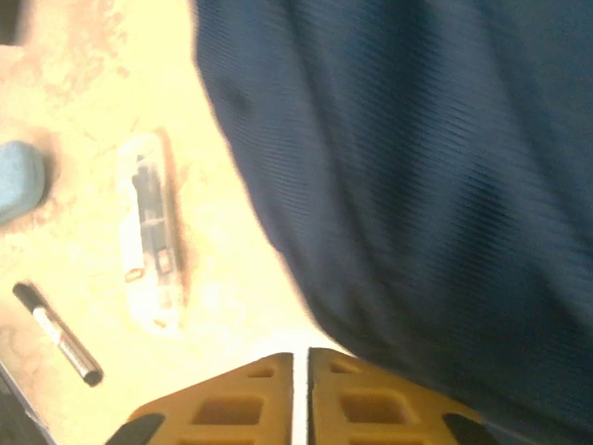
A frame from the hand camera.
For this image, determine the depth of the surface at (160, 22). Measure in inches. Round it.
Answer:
12
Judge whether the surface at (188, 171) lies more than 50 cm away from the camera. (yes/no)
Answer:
No.
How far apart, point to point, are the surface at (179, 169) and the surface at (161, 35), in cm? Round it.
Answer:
11
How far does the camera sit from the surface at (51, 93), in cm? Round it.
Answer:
39
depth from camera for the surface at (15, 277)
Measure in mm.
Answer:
388
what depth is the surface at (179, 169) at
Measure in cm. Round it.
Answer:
28
